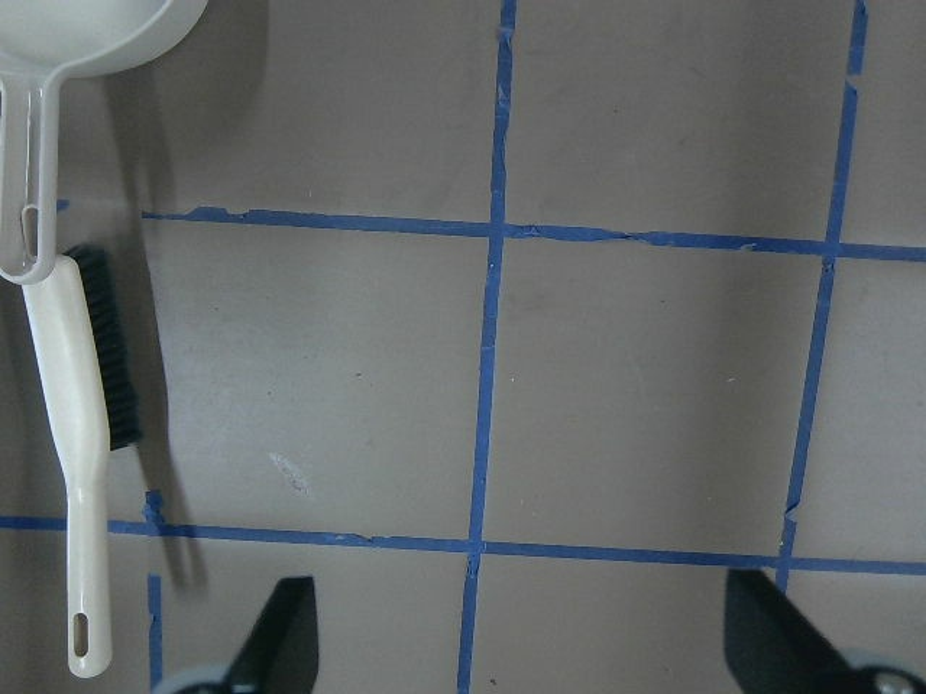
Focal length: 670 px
### How far past the fingertips, in the pointing direction, is the brush handle near [55, 302]? Reply in plain English.
About 0.276 meters, forward only.

### What lateral correction lines the TCP up with the dustpan handle near [31, 97]? Reply in plain English.
About 0.272 meters to the left, I think.

### left or right to line up w/ the brush handle near [55, 302]? Reply in plain English.
My answer: left.

### How big a vertical shift, in the gripper's own frame, aims the gripper at the brush handle near [55, 302]? Reply in plain English.
Nudge it 0.056 meters up.

### Would moving the gripper 0.12 meters in its pointing direction leave it still before the dustpan handle near [31, 97]? Return a boolean.
True

